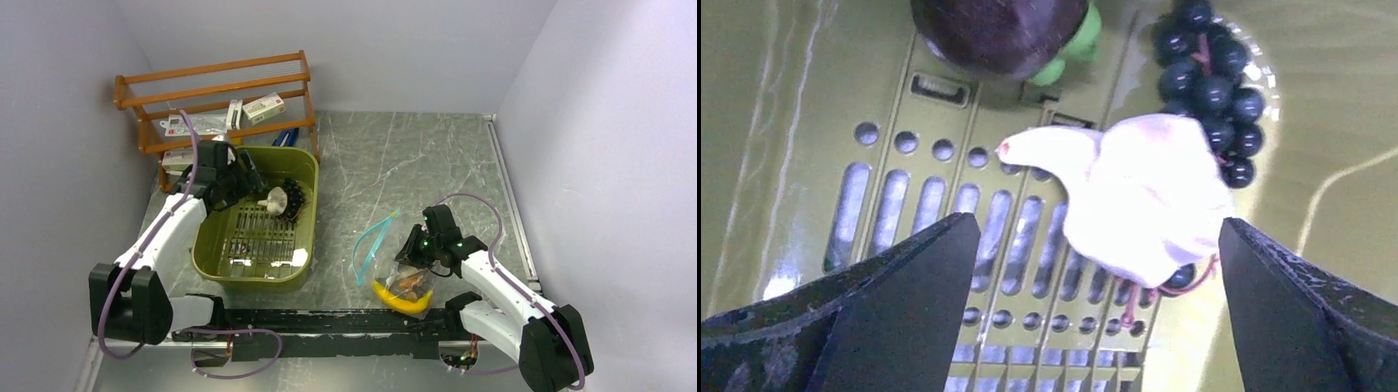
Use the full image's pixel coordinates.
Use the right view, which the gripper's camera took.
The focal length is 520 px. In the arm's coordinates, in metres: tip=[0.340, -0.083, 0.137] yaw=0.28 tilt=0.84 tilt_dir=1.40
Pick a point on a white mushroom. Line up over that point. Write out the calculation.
White mushroom: pixel (1146, 196)
Going straight down, the gripper lands at: (1005, 165)
Offset right in the picture ≈ 0.046 m
Offset up in the picture ≈ -0.008 m
Picture right, in the arm's axes = (cos(yaw), sin(yaw)) = (cos(0.28), sin(0.28)) = (0.961, 0.276)
Picture up, in the arm's axes = (-sin(yaw), cos(yaw)) = (-0.276, 0.961)
Move = offset right × picture right + offset up × picture up = 0.046 × (0.961, 0.276) + (-0.008) × (-0.276, 0.961) = (0.046, 0.005) m
New position = tip + move = (0.340, -0.083) + (0.046, 0.005) = (0.386, -0.078) m
Distance to move = √(0.046² + 0.005²) = 0.046 m
Lined up before the move (within 0.02 m)? 0.046 ≥ 0.02, so no
